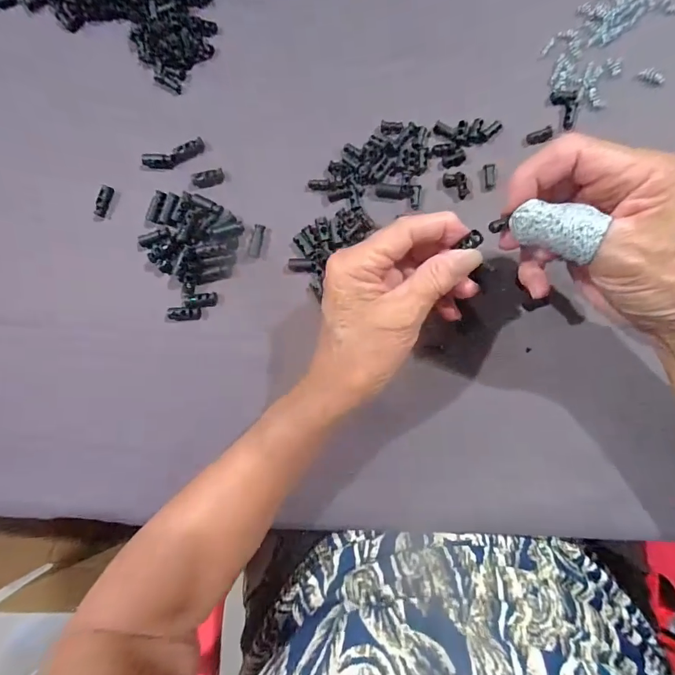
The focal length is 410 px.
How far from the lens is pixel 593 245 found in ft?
0.620

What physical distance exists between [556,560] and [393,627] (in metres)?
0.146

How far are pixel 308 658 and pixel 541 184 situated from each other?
28.1 cm

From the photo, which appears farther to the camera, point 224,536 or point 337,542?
point 337,542

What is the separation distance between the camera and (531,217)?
0.207m

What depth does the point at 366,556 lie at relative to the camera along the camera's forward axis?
1.006ft

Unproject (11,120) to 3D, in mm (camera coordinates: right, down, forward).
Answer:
(-288, -191, 360)

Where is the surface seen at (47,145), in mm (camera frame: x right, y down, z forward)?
(-275, -182, 388)

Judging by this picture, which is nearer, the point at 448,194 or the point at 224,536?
the point at 224,536

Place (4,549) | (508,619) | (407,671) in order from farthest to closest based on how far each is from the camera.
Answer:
(4,549) > (508,619) > (407,671)

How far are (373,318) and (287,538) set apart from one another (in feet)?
0.781

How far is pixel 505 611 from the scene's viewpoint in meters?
0.236

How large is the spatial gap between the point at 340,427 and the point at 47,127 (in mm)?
396

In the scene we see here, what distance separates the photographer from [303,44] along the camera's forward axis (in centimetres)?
47.1

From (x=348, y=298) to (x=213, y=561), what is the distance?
0.614 feet

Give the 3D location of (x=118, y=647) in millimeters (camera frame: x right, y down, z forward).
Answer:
(-125, 177, 233)

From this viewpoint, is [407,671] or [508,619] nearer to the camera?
[407,671]

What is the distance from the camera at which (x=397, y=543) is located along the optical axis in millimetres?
306

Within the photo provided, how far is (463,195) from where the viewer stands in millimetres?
297

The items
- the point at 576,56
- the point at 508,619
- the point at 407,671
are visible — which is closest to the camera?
the point at 407,671

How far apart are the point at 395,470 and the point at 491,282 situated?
0.153 metres

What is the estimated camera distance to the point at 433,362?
11.83 inches

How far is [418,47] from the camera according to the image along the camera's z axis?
496mm
